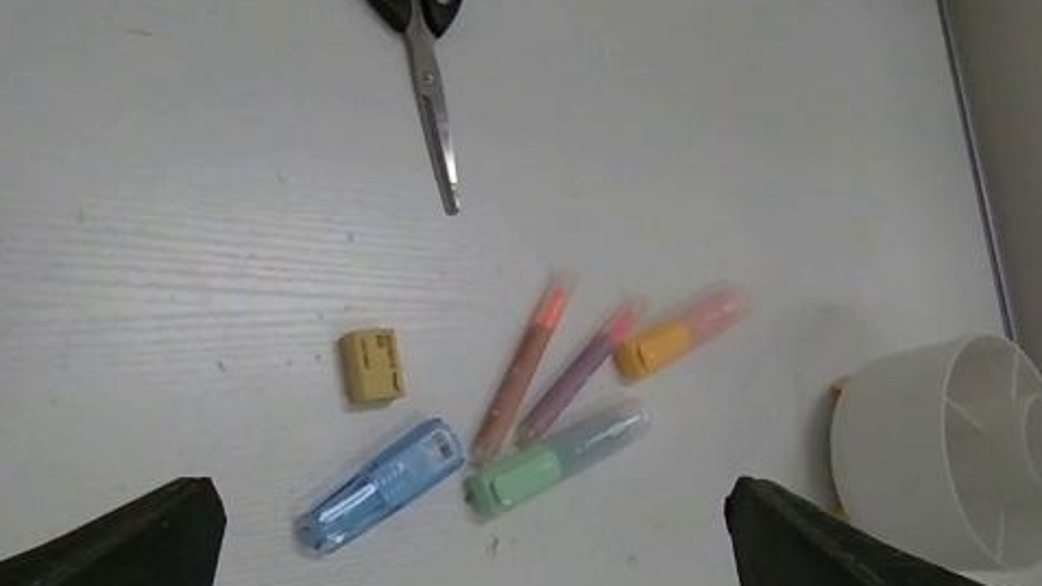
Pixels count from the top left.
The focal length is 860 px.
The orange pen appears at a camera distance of four hundred fifty-two millimetres.
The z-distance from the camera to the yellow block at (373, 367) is three hundred eighty-three millimetres.
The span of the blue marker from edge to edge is twenty-four millimetres.
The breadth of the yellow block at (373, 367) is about twenty-five millimetres.
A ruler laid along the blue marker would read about eighty-six millimetres.
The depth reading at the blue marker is three hundred eighty-nine millimetres.
